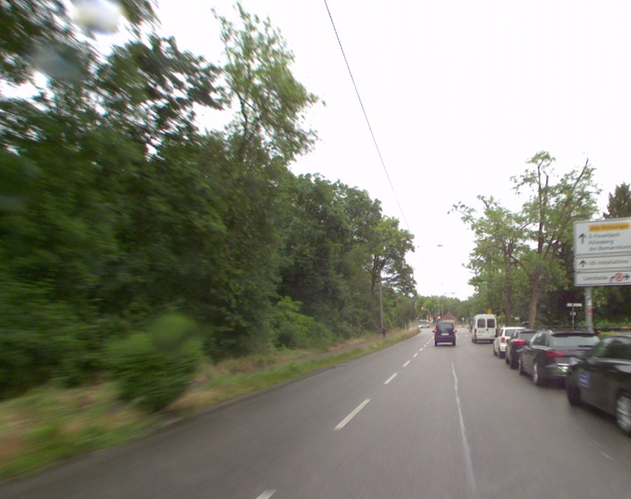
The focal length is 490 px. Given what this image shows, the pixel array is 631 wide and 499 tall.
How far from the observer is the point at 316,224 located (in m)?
43.6

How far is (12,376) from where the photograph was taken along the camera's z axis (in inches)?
581

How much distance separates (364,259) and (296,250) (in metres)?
34.1

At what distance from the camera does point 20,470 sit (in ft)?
20.8

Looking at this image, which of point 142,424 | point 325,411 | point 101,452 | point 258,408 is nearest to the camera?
point 101,452

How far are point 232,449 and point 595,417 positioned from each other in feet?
18.3

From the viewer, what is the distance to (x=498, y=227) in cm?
3046

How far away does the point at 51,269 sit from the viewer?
56.3ft

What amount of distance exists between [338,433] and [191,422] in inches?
151

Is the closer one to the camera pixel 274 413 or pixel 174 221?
pixel 274 413

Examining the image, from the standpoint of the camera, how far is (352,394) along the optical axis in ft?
35.7

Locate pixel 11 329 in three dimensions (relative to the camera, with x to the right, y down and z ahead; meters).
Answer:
(-7.51, 2.18, 14.82)

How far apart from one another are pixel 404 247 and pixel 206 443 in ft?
228

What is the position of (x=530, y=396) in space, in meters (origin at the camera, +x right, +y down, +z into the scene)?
(4.45, 2.98, 9.28)

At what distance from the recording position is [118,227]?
22602 mm

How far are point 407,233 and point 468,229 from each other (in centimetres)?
3553

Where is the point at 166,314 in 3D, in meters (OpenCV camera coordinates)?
(-5.34, 2.52, 20.42)

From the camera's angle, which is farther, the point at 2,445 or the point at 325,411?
the point at 325,411

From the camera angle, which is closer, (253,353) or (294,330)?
(253,353)

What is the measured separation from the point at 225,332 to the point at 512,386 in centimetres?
1744

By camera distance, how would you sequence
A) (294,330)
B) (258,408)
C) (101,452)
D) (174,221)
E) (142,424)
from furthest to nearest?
(294,330) > (174,221) > (258,408) > (142,424) > (101,452)

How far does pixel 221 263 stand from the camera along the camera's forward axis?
22848 mm

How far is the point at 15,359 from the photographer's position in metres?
14.4
